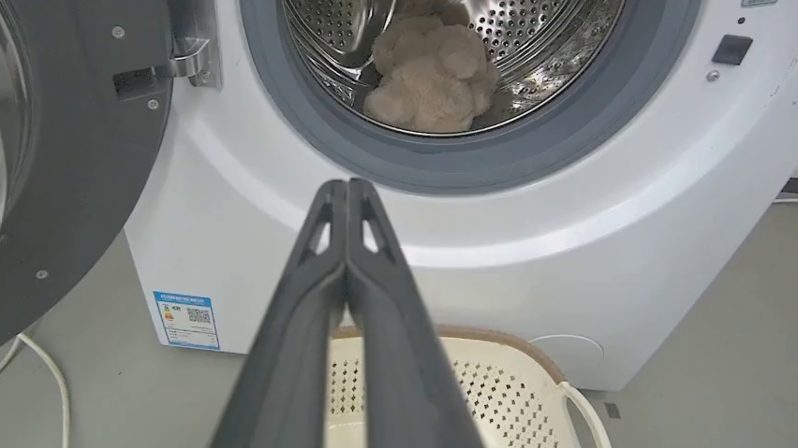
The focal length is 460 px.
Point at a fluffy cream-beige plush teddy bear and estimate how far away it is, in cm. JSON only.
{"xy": [429, 98], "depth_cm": 60.5}
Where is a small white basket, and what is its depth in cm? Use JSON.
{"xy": [517, 390], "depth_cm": 50.9}
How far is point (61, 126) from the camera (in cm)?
29.4
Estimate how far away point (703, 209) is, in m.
0.396
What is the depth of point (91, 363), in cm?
60.2
